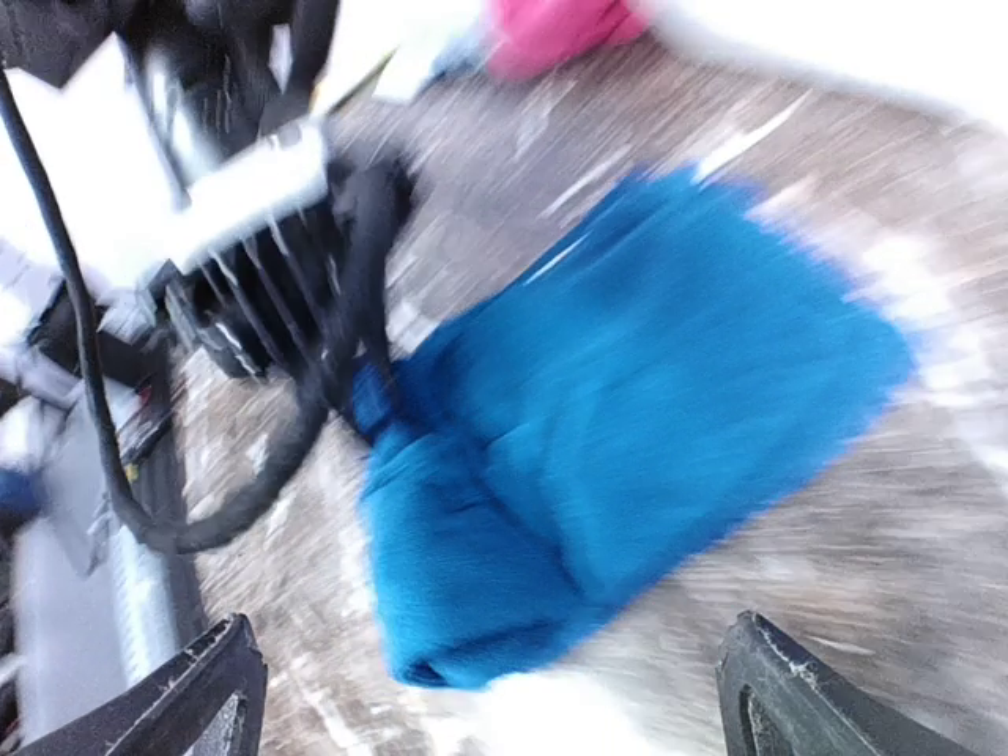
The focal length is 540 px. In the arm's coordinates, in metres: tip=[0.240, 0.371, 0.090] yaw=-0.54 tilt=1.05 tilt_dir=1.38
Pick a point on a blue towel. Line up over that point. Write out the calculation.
Blue towel: at (673, 370)
Going straight down, the gripper lands at: (625, 646)
Offset right in the picture: about 0.029 m
Offset up in the picture: about 0.087 m
Picture right, in the arm's axes = (cos(yaw), sin(yaw)) = (cos(-0.54), sin(-0.54)) = (0.858, -0.514)
Picture up, in the arm's axes = (-sin(yaw), cos(yaw)) = (0.514, 0.858)
Move = offset right * picture right + offset up * picture up = 0.029 * (0.858, -0.514) + 0.087 * (0.514, 0.858) = (0.070, 0.060) m
Goal = tip + move = (0.240, 0.371) + (0.070, 0.060) = (0.310, 0.431) m
Length of the move = sqrt(0.070^2 + 0.060^2) = 0.092 m
Lined up before moving (within 0.02 m)? 0.092 >= 0.02, so no
